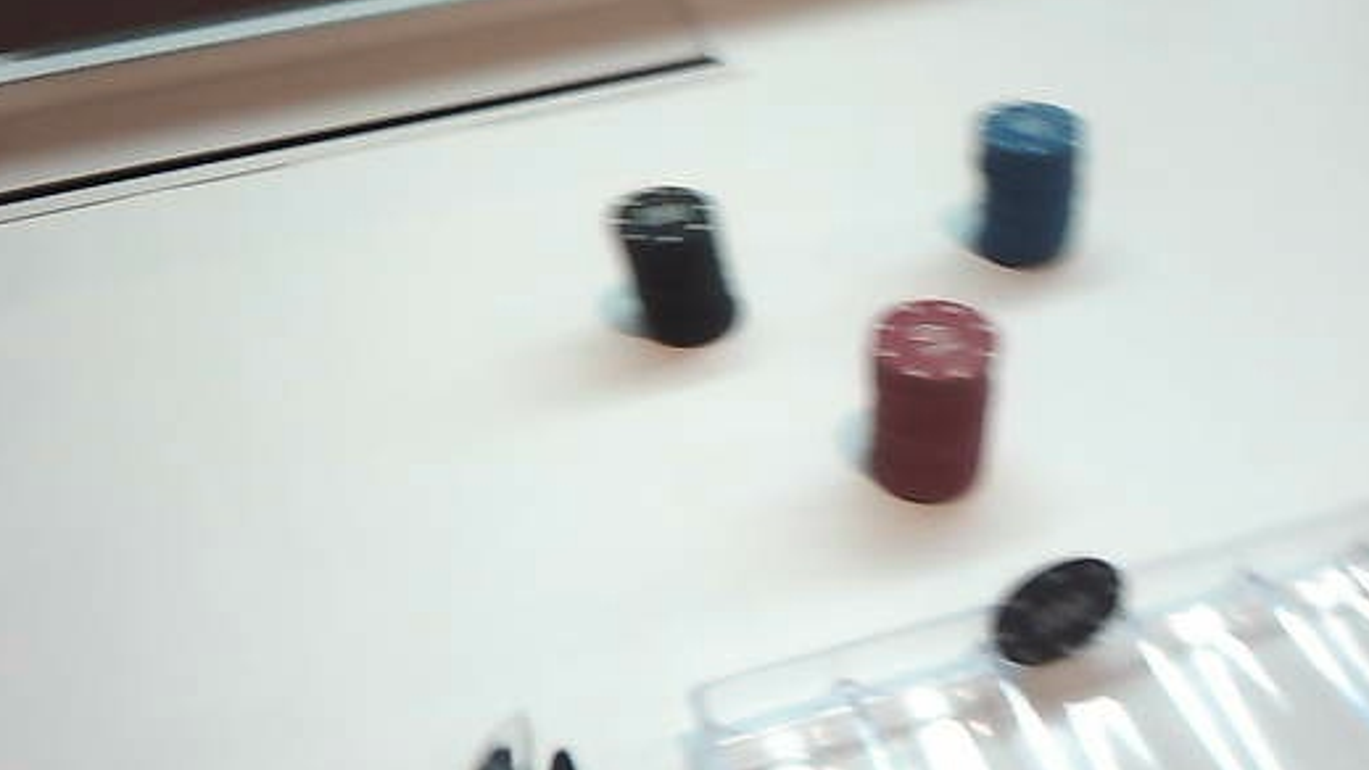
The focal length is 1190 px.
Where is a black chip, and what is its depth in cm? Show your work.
Position in the image: (1051, 618)
Edge pixels: (994, 642), (1119, 580)
Size in pixels = √((1119 - 994)² + (642 - 580)²) = 140 px
Real size ≈ 3.7 cm
Depth = focal length · real size / size in pixels = 1190 · 3.7 / 140 = 31.4 cm
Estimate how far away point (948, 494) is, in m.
0.380
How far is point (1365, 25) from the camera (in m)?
0.599
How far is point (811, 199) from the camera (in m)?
0.525
